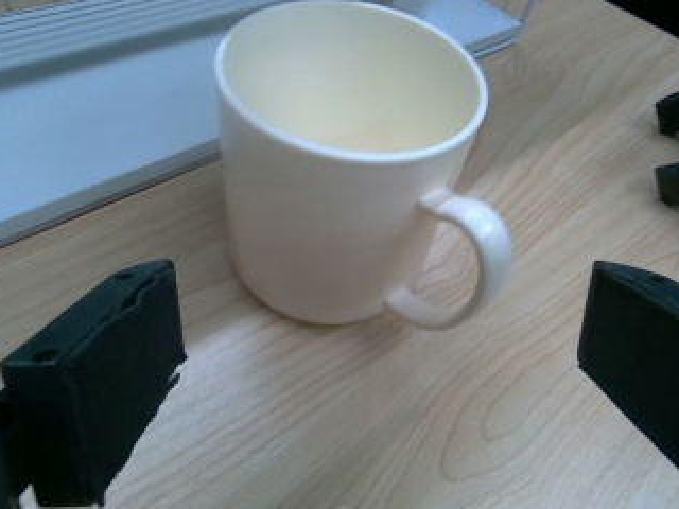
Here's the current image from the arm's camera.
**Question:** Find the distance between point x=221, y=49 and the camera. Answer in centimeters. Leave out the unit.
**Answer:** 13.3

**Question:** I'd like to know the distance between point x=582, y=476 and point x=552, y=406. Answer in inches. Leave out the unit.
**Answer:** 1.0

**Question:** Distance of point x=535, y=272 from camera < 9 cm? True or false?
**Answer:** false

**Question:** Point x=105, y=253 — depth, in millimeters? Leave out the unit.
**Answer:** 193

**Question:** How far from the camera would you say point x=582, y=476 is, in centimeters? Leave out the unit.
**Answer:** 16.3

